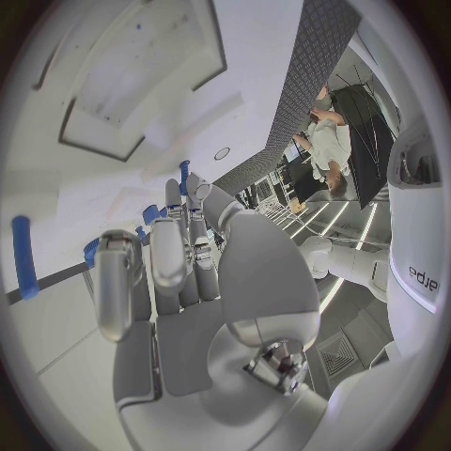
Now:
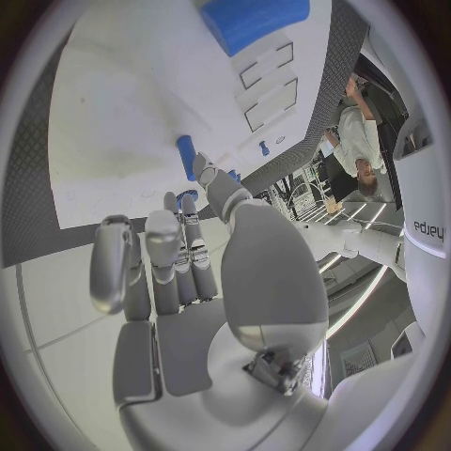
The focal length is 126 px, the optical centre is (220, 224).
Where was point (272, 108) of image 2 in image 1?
[150, 96]
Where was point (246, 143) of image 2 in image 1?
[152, 171]
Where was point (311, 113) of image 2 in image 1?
[274, 109]
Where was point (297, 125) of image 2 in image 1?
[250, 129]
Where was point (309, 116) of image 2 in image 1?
[271, 114]
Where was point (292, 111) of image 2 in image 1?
[235, 102]
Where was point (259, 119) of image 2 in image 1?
[128, 134]
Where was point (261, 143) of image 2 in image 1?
[183, 165]
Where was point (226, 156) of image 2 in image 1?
[126, 196]
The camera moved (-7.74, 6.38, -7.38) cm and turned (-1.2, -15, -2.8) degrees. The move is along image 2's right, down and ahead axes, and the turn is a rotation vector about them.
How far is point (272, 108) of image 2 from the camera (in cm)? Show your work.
Match in image 1: (150, 96)
Lens distortion: too large to triangulate
Depth by eye ~ 11.7 cm
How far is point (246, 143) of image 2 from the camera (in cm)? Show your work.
Match in image 1: (152, 171)
Lens distortion: too large to triangulate
Depth by eye ~ 19.2 cm
